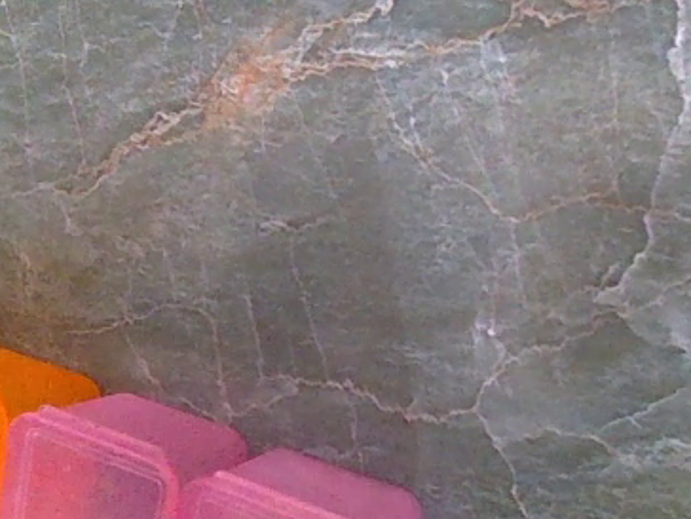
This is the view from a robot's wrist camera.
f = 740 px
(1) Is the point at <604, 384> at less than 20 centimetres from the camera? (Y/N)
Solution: Y
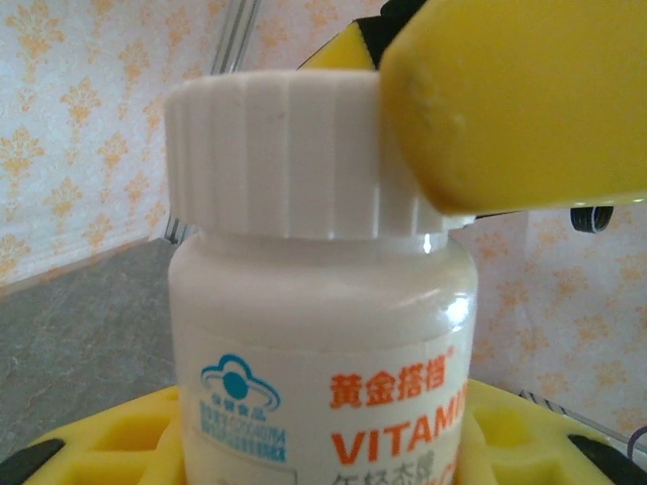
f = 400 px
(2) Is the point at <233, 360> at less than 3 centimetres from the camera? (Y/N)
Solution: N
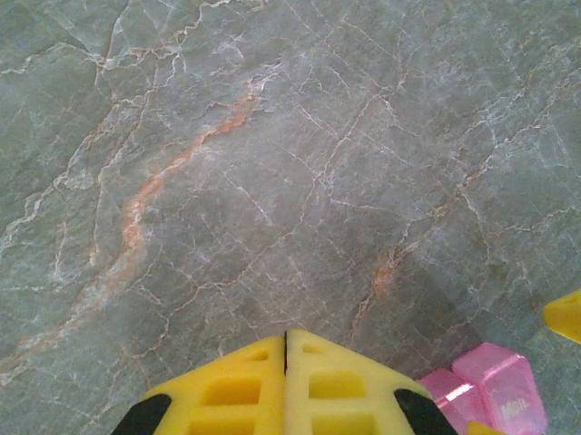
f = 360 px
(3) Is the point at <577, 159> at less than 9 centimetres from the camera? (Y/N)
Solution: N
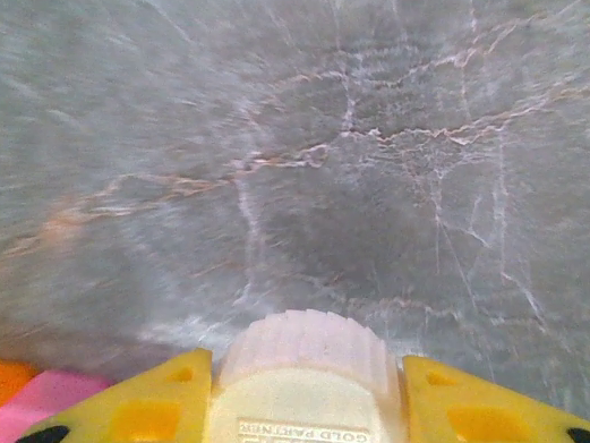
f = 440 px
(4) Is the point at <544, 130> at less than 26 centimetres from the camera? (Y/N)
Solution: Y
